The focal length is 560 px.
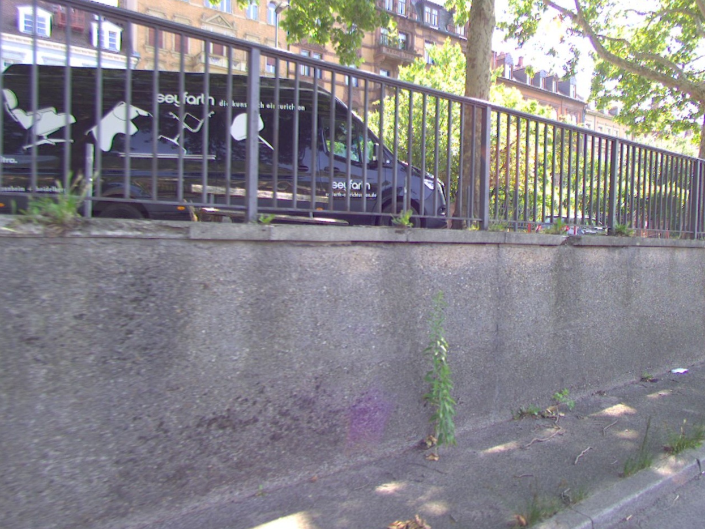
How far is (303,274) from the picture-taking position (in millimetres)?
3302

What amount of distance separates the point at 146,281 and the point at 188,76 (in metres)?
1.06

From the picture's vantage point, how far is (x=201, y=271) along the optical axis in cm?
296

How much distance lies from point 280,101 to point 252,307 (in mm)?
1158

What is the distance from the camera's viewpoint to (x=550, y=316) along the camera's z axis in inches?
186

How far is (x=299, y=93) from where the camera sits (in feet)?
11.1

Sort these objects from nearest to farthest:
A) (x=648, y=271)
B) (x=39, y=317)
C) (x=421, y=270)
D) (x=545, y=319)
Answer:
1. (x=39, y=317)
2. (x=421, y=270)
3. (x=545, y=319)
4. (x=648, y=271)

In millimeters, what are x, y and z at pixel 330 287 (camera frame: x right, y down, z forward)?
(-127, 131, 3404)

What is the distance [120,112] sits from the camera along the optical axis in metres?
8.83

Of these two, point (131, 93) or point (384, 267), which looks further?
point (384, 267)

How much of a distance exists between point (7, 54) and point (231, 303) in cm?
147

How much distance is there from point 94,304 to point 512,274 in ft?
9.85

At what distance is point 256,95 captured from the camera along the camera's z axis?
3.17m

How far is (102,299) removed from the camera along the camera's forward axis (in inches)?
106

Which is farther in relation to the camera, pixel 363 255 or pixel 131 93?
pixel 363 255

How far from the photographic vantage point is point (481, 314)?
4.18m

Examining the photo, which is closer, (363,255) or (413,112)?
(363,255)

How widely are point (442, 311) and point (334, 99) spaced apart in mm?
1576

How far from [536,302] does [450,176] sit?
132cm

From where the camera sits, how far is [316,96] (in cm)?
348

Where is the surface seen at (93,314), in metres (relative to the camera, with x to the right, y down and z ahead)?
(-1.17, 0.22, 2.68)

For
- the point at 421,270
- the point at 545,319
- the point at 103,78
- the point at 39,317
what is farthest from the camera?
the point at 545,319

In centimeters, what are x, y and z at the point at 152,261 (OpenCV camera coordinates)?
(-97, -1, 283)
